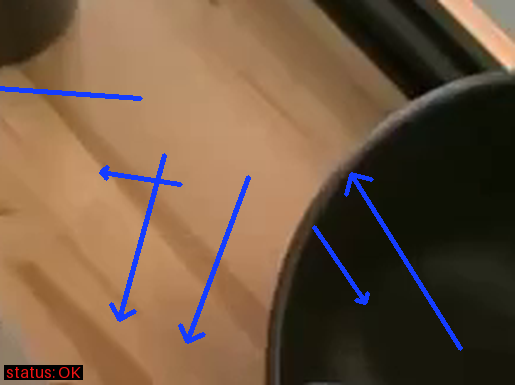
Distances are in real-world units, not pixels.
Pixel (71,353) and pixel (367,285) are 8.8 cm apart.
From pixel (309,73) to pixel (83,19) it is 7.7 cm.
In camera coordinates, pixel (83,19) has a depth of 25.7 cm.
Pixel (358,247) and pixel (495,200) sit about 3.8 cm from each other.
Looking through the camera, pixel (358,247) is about 21.3 cm away.
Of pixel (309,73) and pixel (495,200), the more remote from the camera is pixel (309,73).
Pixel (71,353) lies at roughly 21.9 cm from the camera.
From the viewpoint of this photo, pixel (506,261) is 23.2 cm away.
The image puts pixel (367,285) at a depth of 22.5 cm.
